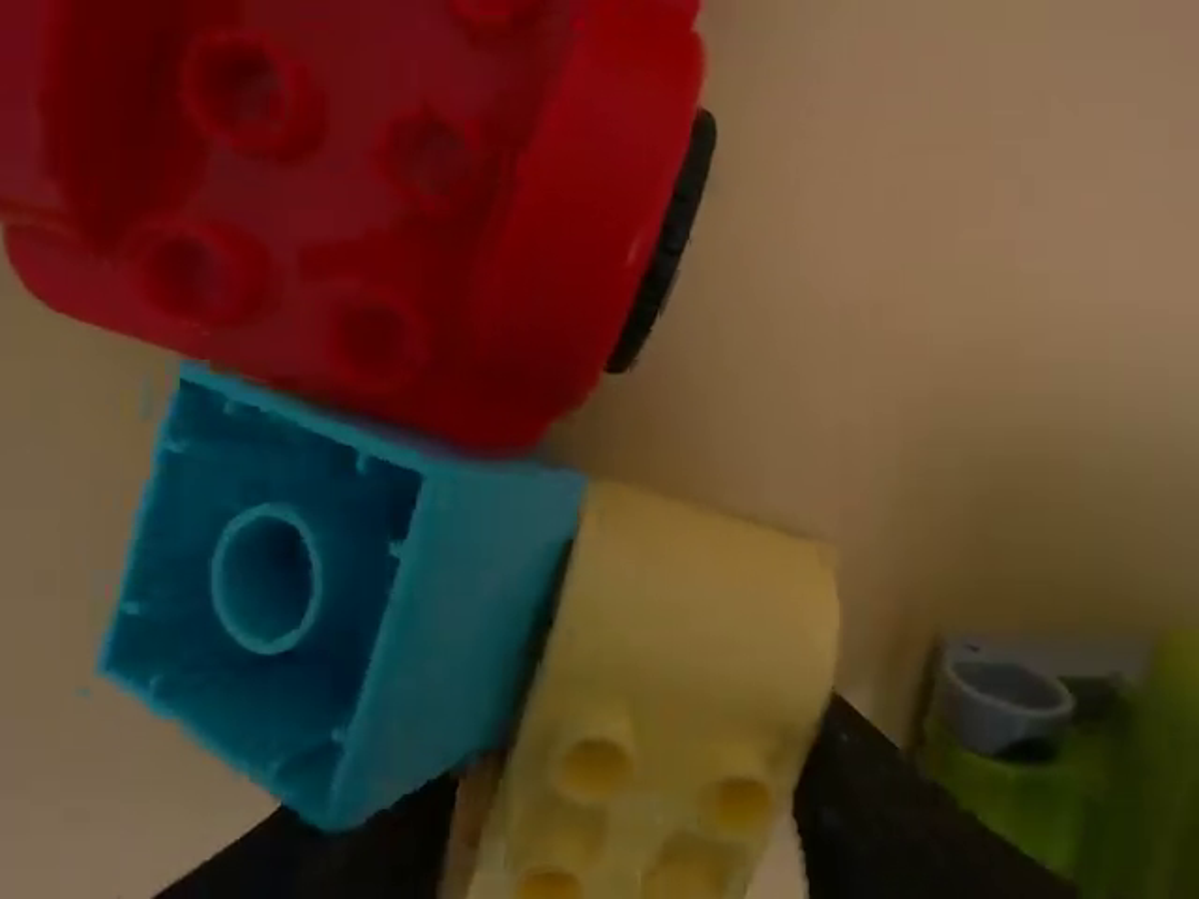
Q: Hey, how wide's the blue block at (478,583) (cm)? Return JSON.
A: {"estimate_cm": 3.8}
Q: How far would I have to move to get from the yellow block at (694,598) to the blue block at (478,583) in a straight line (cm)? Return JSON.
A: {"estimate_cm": 2.2}
